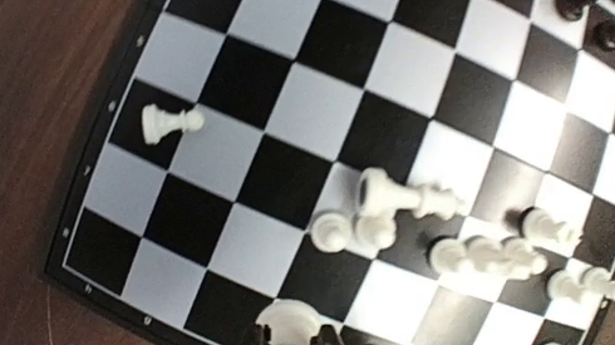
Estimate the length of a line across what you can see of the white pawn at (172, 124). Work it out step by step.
Physical span ≈ 2.5 cm
Edge pixels: (142, 124), (203, 124)
Span in pixels = 203 − 142 = 61 px
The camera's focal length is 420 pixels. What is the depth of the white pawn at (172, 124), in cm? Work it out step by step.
Depth = focal length × physical span / span in pixels = 420 × 2.5 / 61 = 17.2 cm
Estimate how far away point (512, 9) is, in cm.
17.4
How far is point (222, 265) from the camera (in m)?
0.171
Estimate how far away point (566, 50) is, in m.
0.172
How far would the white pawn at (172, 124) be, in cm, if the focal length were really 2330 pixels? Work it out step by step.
Depth = focal length × physical span / span in pixels = 2330 × 2.5 / 61 = 95.5 cm
